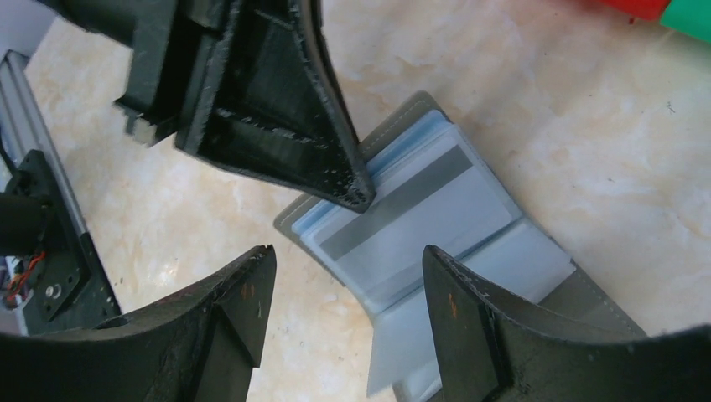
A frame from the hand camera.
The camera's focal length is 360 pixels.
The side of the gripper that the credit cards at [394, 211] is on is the right.
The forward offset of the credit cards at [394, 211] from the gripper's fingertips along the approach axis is 3 centimeters.
